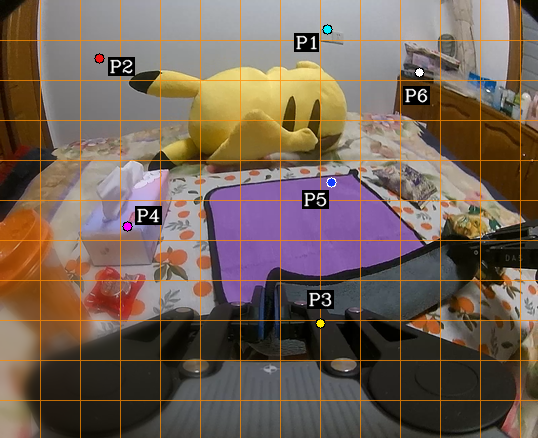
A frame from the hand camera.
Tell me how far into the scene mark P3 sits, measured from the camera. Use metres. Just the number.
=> 0.085
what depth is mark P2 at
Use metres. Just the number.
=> 0.978
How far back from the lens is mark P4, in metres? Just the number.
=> 0.249
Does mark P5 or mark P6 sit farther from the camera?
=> mark P6
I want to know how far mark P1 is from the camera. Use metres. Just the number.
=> 1.219
